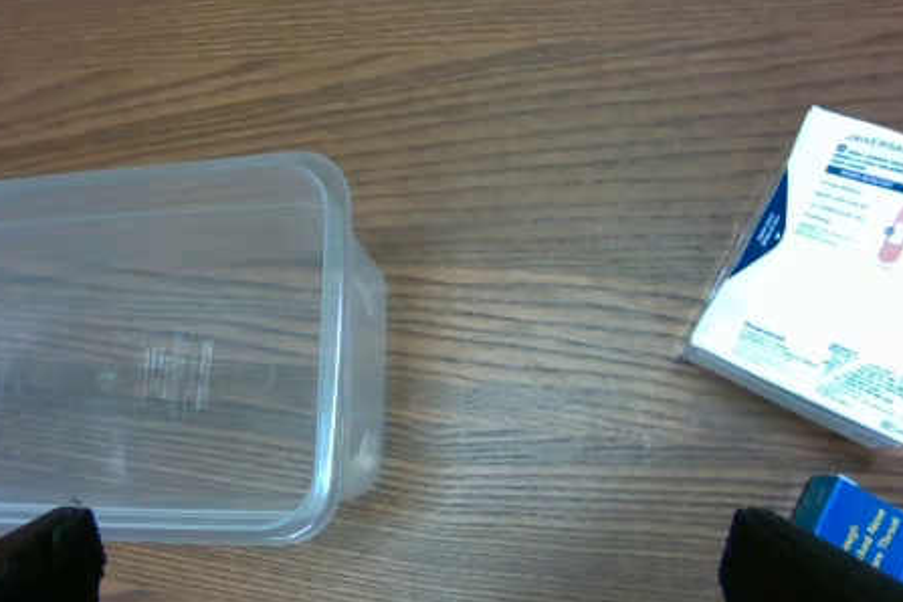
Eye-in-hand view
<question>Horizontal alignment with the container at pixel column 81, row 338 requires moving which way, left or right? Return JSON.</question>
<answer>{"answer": "left"}</answer>
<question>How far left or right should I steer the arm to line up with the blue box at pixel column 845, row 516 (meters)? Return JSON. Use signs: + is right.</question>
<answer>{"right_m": 0.155}</answer>
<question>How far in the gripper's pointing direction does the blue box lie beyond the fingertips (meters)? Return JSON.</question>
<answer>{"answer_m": 0.106}</answer>
